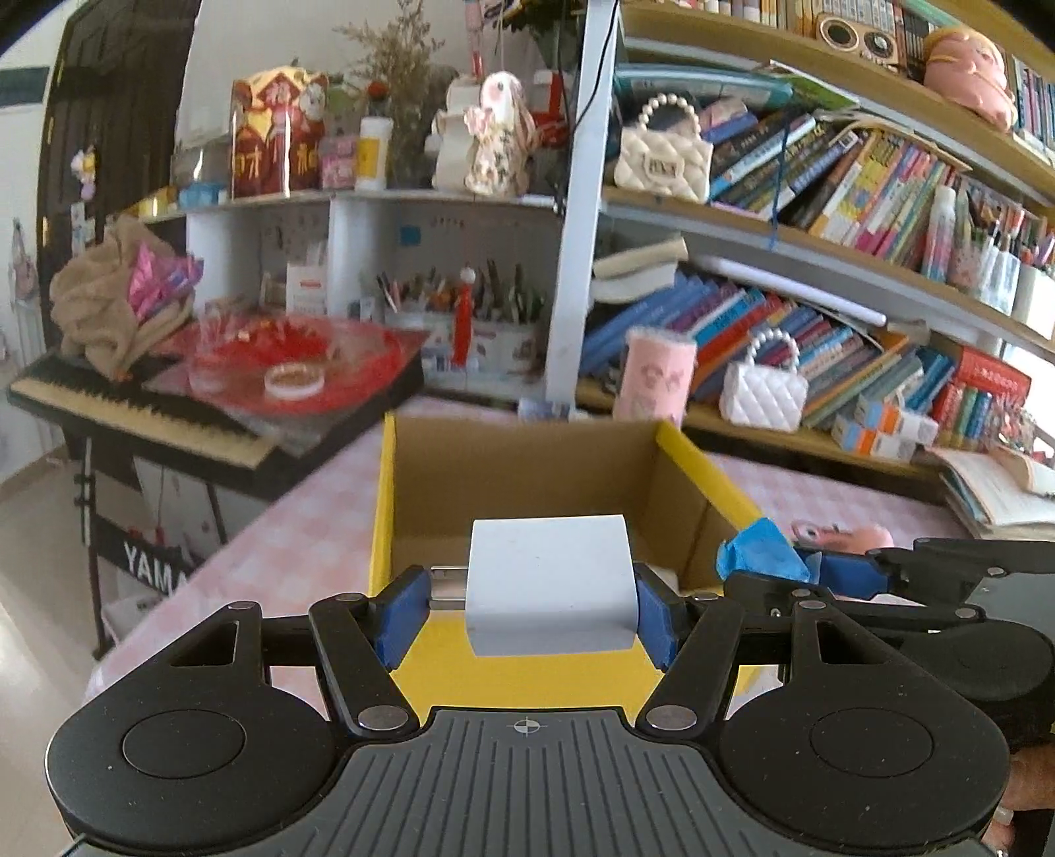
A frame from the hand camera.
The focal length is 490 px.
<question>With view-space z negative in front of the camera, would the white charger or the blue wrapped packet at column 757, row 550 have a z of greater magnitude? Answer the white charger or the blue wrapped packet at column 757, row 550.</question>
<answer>The blue wrapped packet.</answer>
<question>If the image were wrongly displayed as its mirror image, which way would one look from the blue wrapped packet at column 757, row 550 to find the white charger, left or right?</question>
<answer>Right.</answer>
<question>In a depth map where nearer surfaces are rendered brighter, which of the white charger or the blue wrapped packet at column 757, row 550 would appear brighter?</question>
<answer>The white charger.</answer>
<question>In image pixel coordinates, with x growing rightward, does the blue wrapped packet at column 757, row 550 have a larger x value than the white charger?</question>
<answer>Yes.</answer>
